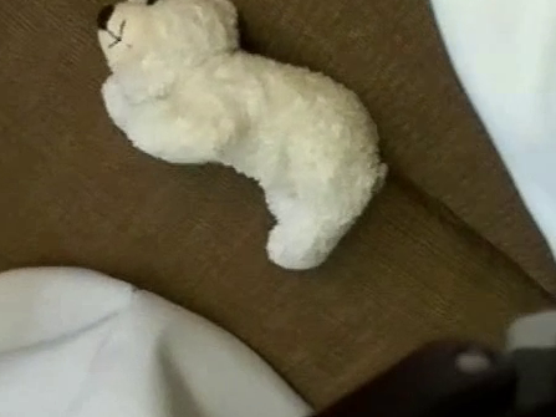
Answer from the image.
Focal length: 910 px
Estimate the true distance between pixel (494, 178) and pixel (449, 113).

4.8 cm.

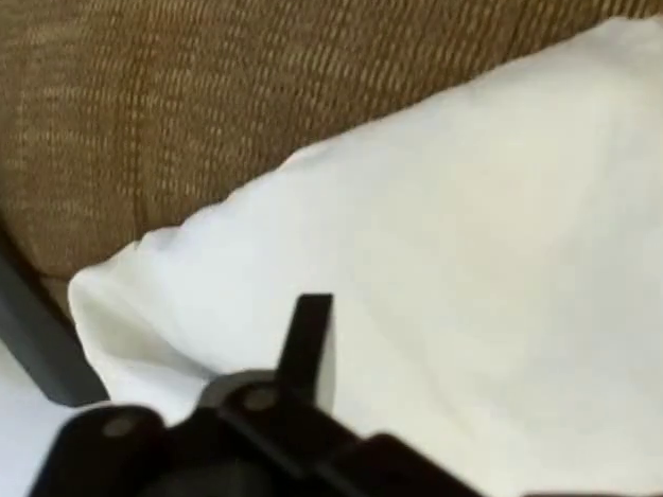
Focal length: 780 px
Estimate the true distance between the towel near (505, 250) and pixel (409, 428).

8.0 cm.

